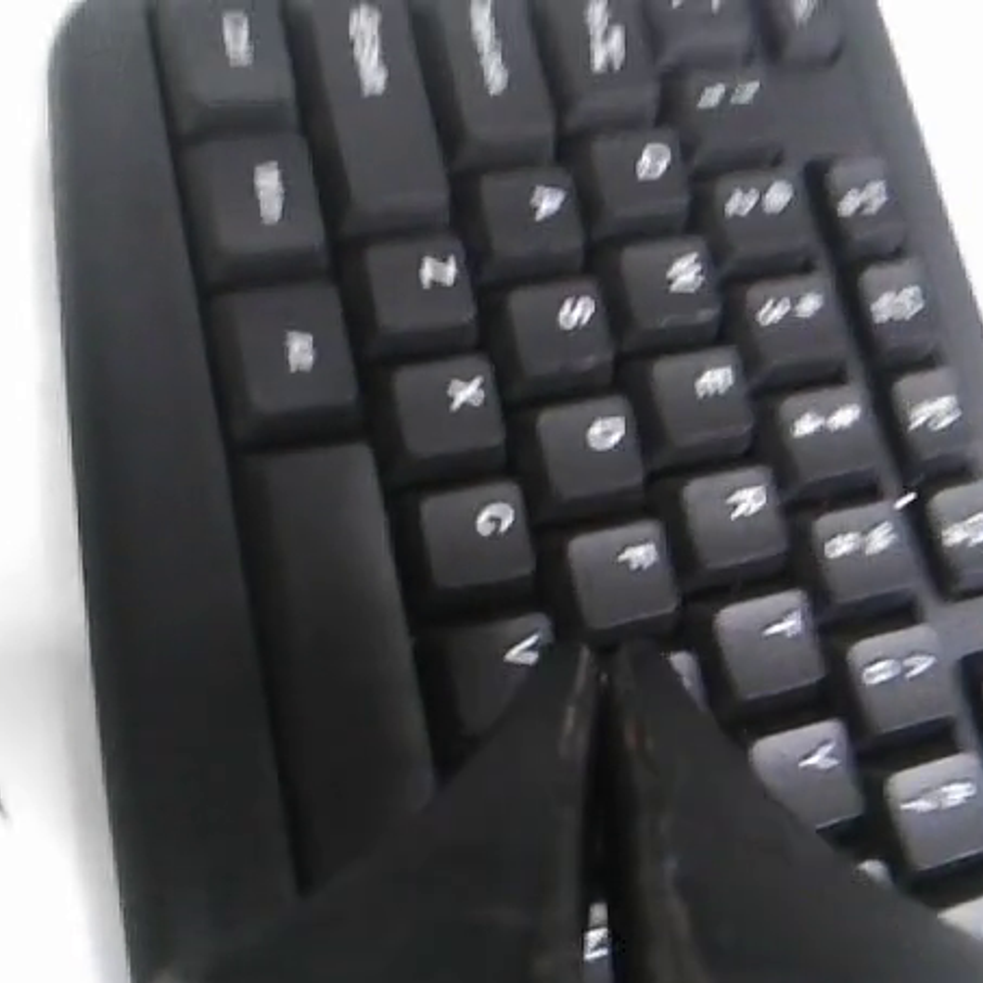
**Along the gripper's pointing direction, how far is the fingertip plane from the keyboard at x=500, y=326 (m)?**
Roughly 0.06m.

**Is the arm lined up on the keyboard, give or take 0.03m? Yes or no?**
no

